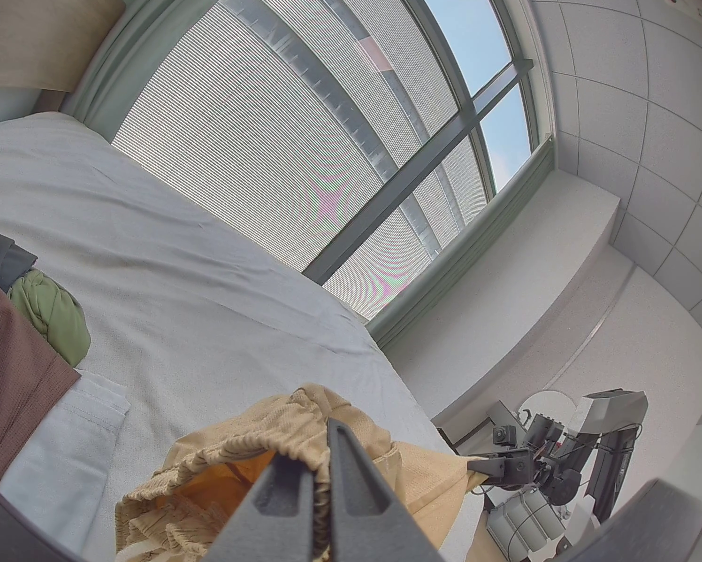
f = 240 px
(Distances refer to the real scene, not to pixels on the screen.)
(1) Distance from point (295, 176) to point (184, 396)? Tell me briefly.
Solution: roughly 122 cm
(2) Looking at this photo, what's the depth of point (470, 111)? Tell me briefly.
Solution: 148 cm, roughly.
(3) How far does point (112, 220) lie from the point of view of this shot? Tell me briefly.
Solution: Its depth is about 38 cm.
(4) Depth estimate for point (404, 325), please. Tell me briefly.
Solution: Close to 215 cm.
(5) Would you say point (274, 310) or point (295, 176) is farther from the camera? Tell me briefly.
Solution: Point (295, 176) lies farther out.
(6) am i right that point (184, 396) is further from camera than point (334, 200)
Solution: No.
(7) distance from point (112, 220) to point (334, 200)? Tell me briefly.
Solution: 121 cm
